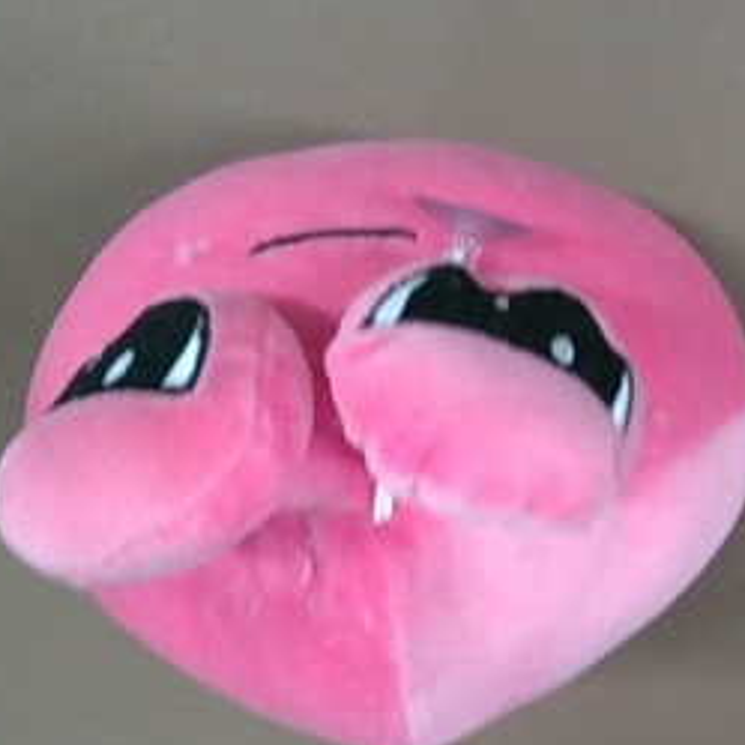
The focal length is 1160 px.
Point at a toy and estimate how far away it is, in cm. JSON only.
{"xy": [390, 435], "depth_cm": 18.9}
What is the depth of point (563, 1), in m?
0.322
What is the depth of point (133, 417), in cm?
18.6
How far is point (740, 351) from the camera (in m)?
0.297
